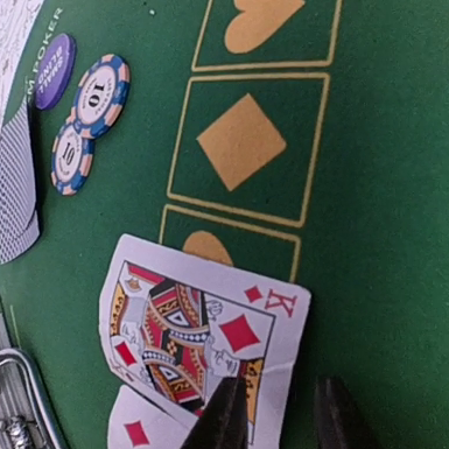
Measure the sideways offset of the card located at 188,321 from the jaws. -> Left by 0.030 meters
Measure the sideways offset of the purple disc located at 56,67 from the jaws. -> Left by 0.129 meters
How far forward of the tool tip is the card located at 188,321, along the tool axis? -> 0.028 meters
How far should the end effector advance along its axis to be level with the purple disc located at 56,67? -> 0.144 meters
